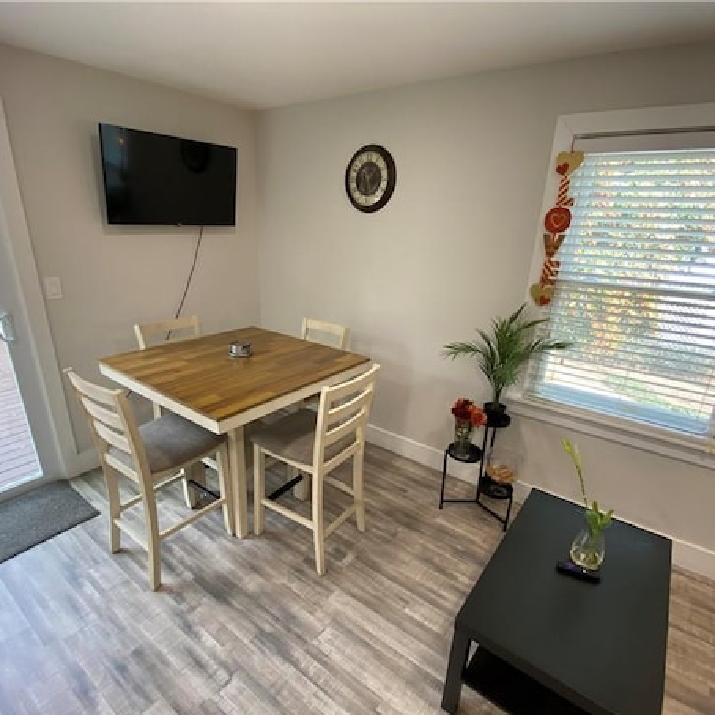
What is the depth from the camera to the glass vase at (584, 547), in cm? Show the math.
Opposite edges: (586, 527), (586, 571)
Actual size across the view ~ 15.5 cm
Apparent size = 571 - 527 = 44 px
Focal length ~ 410 px
Distance = focal length * actual size / apparent size = 410 * 15.5 / 44 = 144.4 cm
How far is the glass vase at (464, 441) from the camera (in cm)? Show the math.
Opposite edges: (465, 420), (460, 460)
Actual size across the view ~ 22.6 cm
Apparent size = sqrt((465 - 460)**2 + (460 - 420)**2) = 40 px
Distance = focal length * actual size / apparent size = 410 * 22.6 / 40 = 231.7 cm
